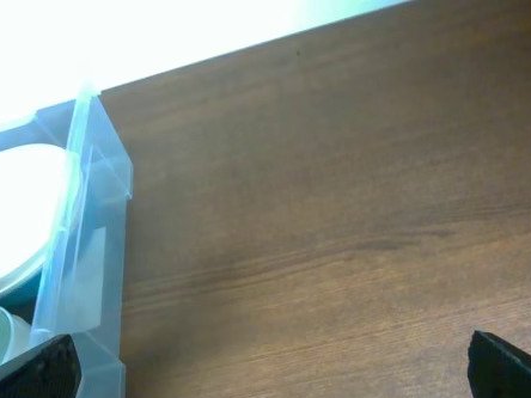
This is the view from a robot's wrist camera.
**How far is the container near x=74, y=308 from where the fingertips are (meters)? Answer in JSON.**
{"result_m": 0.260}

